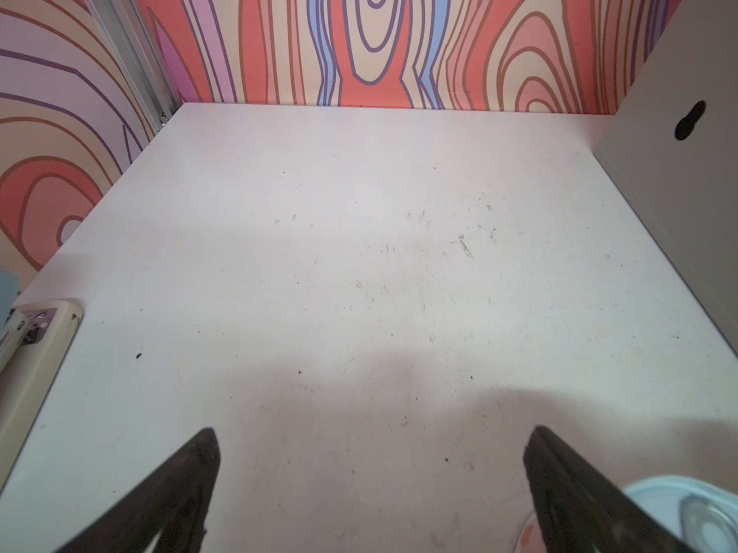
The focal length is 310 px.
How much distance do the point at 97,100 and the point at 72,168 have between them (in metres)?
0.08

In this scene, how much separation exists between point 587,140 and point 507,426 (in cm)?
31.0

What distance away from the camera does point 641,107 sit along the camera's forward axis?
253 mm

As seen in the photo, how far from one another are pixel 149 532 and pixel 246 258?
18.1 cm

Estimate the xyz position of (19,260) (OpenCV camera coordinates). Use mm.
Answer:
(-300, -13, 267)

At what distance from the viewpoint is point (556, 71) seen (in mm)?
366

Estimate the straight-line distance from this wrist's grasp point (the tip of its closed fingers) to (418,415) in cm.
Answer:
7.8

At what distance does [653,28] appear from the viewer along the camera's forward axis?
1.093 feet

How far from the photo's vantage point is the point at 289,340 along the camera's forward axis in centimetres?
19.2

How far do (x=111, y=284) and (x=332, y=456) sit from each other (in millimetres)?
191

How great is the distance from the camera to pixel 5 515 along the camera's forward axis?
142mm

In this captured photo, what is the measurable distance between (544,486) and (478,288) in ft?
0.46

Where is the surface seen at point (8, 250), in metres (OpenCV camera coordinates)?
(-0.300, -0.020, 0.259)

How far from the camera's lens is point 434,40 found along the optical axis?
0.35 metres

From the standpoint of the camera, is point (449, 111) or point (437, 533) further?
point (449, 111)

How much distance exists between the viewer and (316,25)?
0.35 m

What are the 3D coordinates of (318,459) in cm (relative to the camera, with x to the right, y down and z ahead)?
(-2.5, 8.4, 15.4)

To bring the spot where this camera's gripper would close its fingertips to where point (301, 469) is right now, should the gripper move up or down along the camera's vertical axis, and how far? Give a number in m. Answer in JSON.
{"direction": "down", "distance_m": 0.038}

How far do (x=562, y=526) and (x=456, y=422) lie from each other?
0.274 feet

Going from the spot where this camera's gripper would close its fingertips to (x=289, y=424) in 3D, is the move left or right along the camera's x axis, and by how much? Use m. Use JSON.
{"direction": "left", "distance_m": 0.041}

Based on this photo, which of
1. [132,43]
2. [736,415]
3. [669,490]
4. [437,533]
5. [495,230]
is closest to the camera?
[669,490]

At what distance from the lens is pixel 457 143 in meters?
0.32

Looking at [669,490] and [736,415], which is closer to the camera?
[669,490]

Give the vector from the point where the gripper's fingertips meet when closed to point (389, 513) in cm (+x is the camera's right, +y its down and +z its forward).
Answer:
(1.0, 5.0, 4.6)

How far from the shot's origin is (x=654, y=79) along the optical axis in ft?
0.80

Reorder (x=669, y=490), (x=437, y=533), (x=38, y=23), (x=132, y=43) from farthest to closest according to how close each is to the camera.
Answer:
(x=132, y=43) > (x=38, y=23) > (x=437, y=533) > (x=669, y=490)

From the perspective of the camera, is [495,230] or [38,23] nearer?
[495,230]
